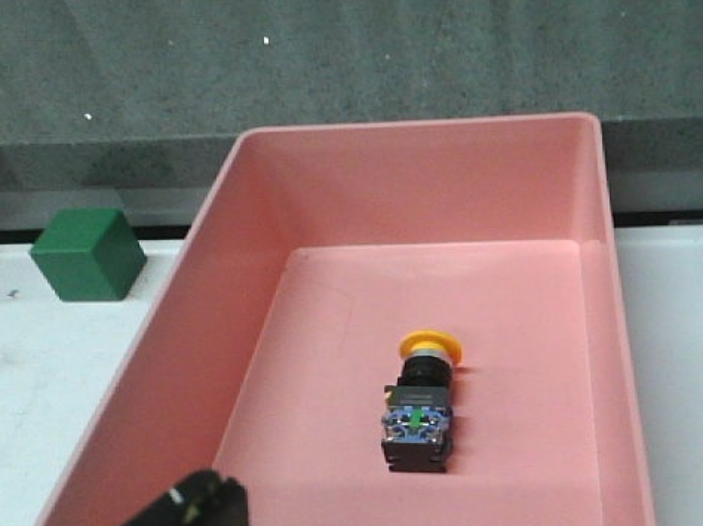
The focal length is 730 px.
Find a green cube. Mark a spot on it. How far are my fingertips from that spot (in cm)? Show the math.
Where the fingertips would meet: pixel (479, 517), depth ≈ 11.7 cm
Green cube: pixel (88, 254), depth ≈ 49.8 cm
Forward = object depth - fingertip depth = 49.8 - 11.7 = 38.1 cm
Right of the fingertips ≈ -25.5 cm
Down from the fingertips ≈ -7.5 cm
Straight-line distance = √(forward² + right² + down²) = √(38.1² + (-25.5)² + (-7.5)²) = 46.5 cm
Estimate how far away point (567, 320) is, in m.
0.475
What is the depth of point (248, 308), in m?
0.472
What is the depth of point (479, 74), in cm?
53.5
